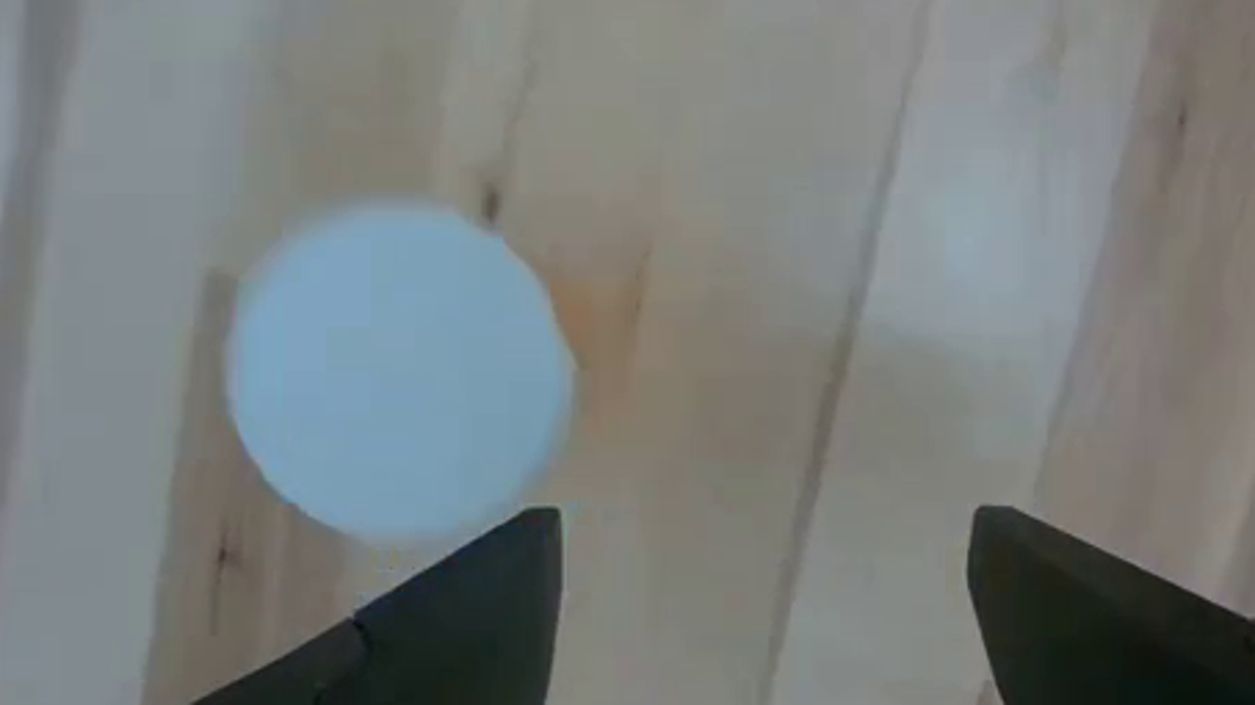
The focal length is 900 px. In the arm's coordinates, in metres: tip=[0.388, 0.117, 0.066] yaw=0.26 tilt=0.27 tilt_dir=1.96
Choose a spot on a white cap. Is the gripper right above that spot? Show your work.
White cap: at (396, 369)
Where the gripper would land: (749, 444)
Offset right in the picture ≈ -0.048 m
Offset up in the picture ≈ 0.020 m
Picture right, in the arm's axes = (cos(yaw), sin(yaw)) = (cos(0.26), sin(0.26)) = (0.966, 0.257)
Picture up, in the arm's axes = (-sin(yaw), cos(yaw)) = (-0.257, 0.966)
Move = offset right × picture right + offset up × picture up = -0.048 × (0.966, 0.257) + 0.020 × (-0.257, 0.966) = (-0.052, 0.007) m
Goal = tip + move = (0.388, 0.117) + (-0.052, 0.007) = (0.336, 0.124) m
Length of the move = √((-0.052)² + 0.007²) = 0.052 m
Lined up (within 0.02 m)? 0.052 ≥ 0.02, so no
